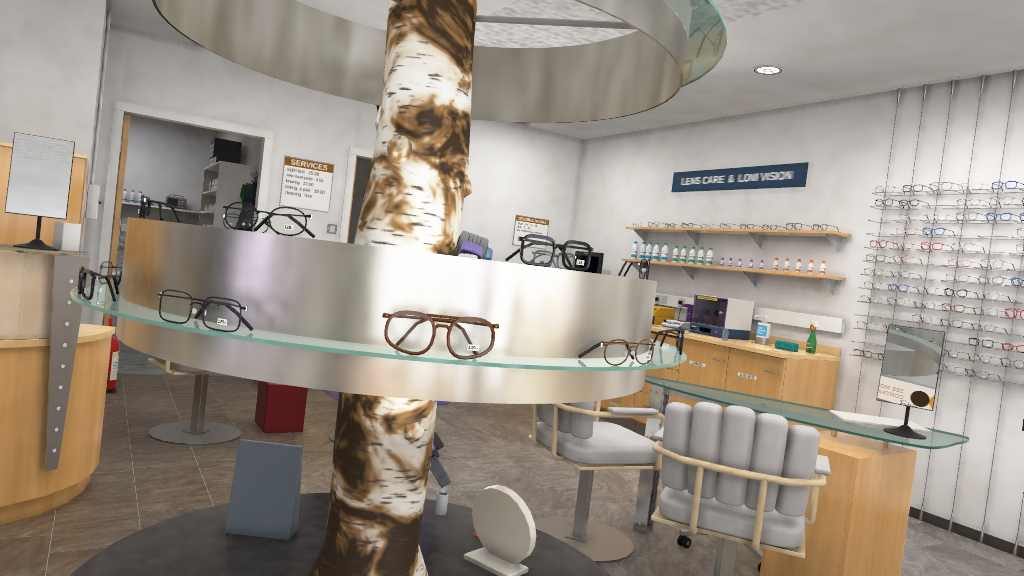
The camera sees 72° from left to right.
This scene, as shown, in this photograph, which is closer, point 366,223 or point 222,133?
point 366,223

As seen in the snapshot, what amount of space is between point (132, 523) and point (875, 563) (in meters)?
3.01

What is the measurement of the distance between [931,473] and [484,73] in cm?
391.6

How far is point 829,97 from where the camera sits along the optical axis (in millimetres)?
4962

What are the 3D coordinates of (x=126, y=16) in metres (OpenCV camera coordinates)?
(-2.779, -1.957, 5.053)

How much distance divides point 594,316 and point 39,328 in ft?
8.54

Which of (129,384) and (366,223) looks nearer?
(366,223)

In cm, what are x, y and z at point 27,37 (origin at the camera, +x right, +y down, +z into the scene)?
(-307.7, -159.1, 445.2)

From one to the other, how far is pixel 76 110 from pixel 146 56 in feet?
3.46

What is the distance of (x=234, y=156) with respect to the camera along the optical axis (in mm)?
7837

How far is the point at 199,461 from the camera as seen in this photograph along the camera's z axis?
3.72 m

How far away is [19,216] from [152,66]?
1954 millimetres

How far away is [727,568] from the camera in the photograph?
2506 mm

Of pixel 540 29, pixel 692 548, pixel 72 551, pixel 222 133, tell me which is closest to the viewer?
pixel 72 551

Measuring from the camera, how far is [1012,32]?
3488mm

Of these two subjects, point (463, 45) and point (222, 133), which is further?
point (222, 133)

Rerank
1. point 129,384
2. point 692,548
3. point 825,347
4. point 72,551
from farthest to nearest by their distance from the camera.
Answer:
point 129,384, point 825,347, point 692,548, point 72,551

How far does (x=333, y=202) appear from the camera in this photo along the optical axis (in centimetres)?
629.2

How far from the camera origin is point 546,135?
24.124 feet

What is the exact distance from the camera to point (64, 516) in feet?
9.36

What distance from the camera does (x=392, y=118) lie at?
126.0cm

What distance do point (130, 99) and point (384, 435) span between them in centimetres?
528.4

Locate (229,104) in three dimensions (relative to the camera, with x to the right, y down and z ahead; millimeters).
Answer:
(-2333, -1515, 5789)
